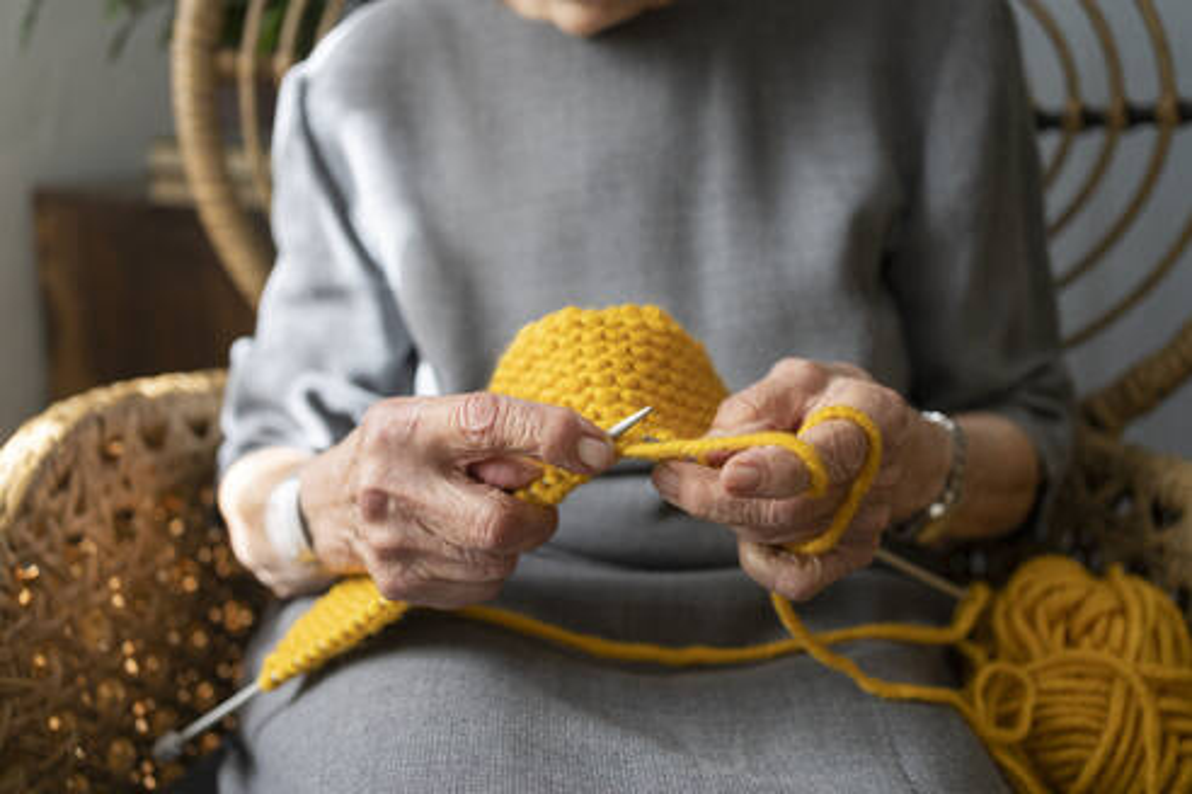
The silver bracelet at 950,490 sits 671 millimetres from the camera.
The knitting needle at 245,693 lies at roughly 637 millimetres from the camera.
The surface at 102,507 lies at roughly 684 millimetres from the camera.
